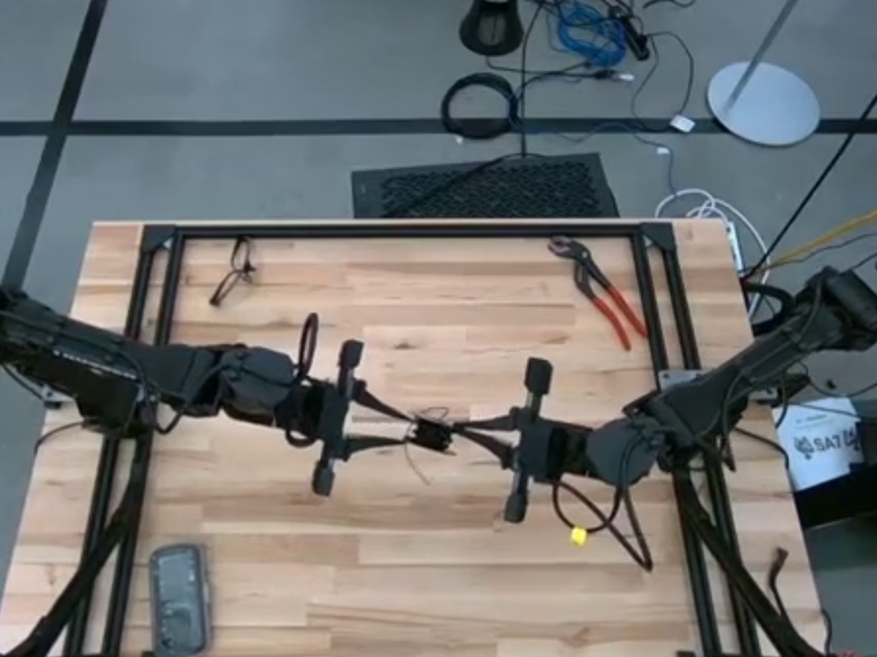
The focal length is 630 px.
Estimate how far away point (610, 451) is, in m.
0.600
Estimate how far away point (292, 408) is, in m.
0.710
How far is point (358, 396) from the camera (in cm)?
73.1
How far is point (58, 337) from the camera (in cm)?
66.3
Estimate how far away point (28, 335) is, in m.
0.652
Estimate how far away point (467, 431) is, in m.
0.729
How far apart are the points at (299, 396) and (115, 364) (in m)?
0.201
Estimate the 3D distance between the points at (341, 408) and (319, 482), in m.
0.102
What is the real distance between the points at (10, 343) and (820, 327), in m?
0.843
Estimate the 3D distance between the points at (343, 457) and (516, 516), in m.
0.204
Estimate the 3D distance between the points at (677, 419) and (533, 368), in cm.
15.8
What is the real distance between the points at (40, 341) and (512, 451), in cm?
52.2
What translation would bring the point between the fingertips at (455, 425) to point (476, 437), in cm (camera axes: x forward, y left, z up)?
-1.9, -2.3, -1.1
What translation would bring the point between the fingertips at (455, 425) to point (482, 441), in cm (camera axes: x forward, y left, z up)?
-2.3, -3.0, -1.4
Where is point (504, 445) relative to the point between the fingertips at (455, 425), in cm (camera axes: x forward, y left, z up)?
-4.3, -5.1, -1.5
